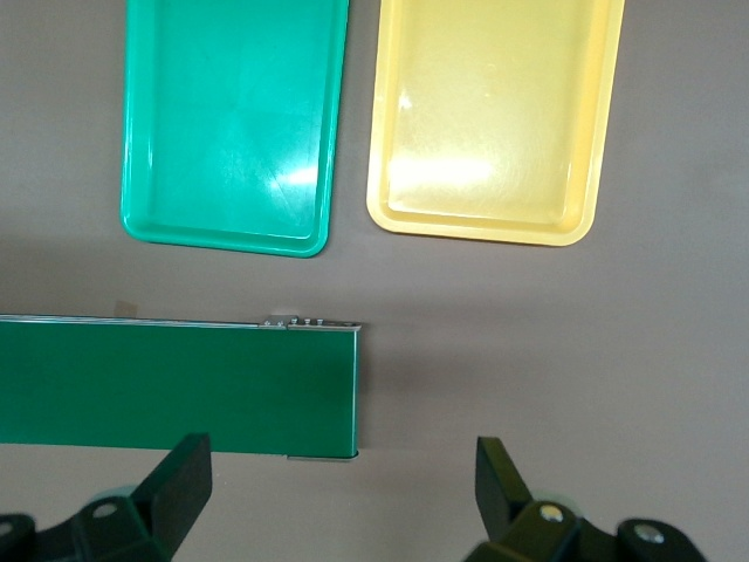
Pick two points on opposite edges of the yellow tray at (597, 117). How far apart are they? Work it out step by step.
Actual span ≈ 26.8 cm
Opposite edges: (373, 106), (606, 125)
Span in pixels = √((606 - 373)² + (125 - 106)²) = 234 px
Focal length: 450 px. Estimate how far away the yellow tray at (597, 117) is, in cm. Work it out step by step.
Depth = focal length × actual span / span in pixels = 450 × 26.8 / 234 = 51.5 cm
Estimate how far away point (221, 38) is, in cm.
53.7
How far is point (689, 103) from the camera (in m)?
0.53
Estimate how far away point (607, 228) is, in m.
0.55
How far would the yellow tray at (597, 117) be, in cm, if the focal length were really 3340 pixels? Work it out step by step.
Depth = focal length × actual span / span in pixels = 3340 × 26.8 / 234 = 382.5 cm
